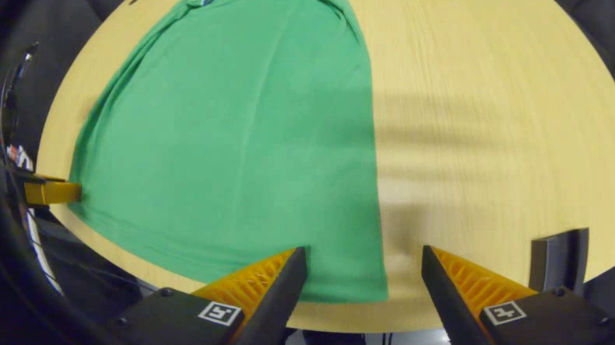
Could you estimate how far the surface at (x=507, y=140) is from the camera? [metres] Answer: 0.144
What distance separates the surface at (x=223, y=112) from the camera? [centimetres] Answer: 19.7
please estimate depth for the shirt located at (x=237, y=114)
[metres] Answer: 0.193
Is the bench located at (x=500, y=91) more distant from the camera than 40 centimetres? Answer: No.
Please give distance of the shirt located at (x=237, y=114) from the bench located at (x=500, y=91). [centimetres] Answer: 22.4
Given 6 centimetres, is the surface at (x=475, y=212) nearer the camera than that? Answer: No.
